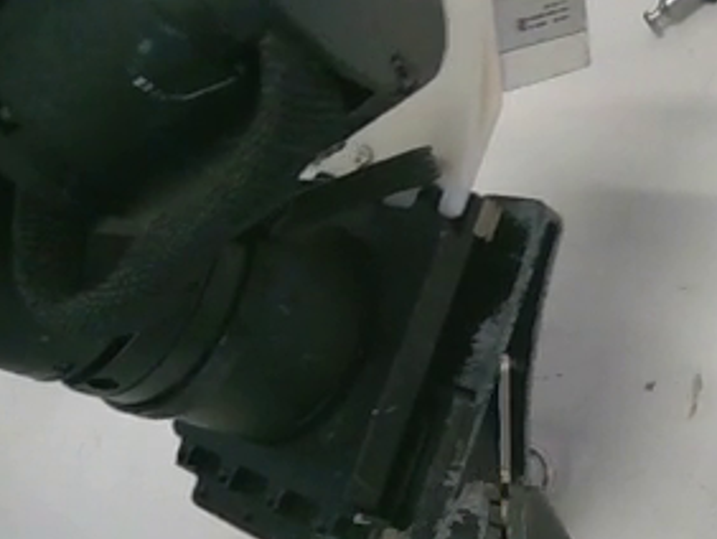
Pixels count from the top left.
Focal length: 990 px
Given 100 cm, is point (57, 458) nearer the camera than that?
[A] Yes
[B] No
[A]

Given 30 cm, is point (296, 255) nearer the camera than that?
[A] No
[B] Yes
[B]

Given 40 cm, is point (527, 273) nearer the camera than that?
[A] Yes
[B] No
[A]

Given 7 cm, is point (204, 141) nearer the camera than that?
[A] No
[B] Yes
[A]

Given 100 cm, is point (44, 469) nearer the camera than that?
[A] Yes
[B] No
[A]

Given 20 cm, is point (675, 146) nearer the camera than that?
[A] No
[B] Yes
[A]

